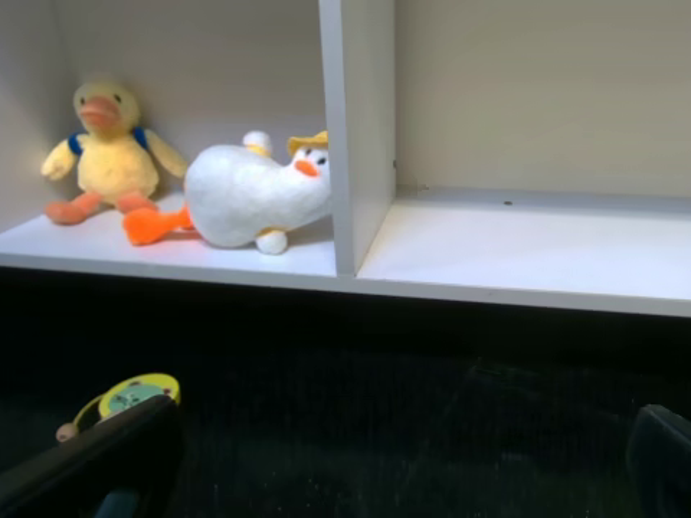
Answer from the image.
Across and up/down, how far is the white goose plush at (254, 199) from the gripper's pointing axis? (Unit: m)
0.113 meters to the left and 0.045 meters down
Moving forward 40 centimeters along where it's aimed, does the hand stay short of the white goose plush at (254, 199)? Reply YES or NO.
NO
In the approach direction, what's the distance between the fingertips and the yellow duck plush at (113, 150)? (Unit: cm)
33.7 centimeters
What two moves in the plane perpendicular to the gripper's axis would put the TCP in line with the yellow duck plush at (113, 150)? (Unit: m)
0.268 meters to the left and 0.035 meters down
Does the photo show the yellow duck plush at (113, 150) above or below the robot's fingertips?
above
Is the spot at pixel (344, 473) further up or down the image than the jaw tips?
down
